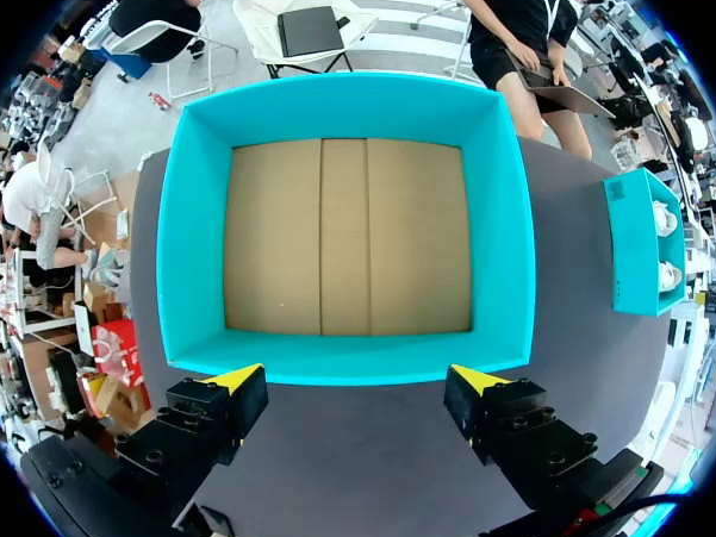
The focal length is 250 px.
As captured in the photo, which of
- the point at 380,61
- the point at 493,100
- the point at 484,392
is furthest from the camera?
the point at 380,61

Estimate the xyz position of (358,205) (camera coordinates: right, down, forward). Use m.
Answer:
(0.000, -0.085, 0.332)

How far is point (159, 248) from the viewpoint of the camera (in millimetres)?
197

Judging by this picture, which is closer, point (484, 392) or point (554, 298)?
point (484, 392)

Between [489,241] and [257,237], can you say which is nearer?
[489,241]

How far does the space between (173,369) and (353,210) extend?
1.348 feet

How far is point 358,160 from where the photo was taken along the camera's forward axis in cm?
33.3

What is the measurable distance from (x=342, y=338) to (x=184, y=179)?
27.8 centimetres

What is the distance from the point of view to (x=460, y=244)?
33.5 cm

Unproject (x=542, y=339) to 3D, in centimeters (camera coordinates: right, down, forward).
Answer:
(32.1, 12.2, 33.9)

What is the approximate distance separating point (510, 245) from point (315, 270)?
0.791 ft

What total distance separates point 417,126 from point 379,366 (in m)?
0.299

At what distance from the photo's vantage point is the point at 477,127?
270 mm

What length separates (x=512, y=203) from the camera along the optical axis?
0.223 metres

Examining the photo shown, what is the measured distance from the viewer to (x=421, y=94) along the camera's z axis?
22.6 cm

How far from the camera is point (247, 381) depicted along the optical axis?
8.7 cm

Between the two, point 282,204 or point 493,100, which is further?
point 282,204

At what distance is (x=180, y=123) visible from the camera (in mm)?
200

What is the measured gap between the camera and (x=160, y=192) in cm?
33.7

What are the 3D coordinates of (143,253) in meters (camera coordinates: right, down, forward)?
(-0.390, -0.031, 0.335)

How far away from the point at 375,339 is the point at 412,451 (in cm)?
22.9

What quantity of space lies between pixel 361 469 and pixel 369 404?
14.6 cm

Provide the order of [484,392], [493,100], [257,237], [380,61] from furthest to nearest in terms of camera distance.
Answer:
[380,61]
[257,237]
[493,100]
[484,392]
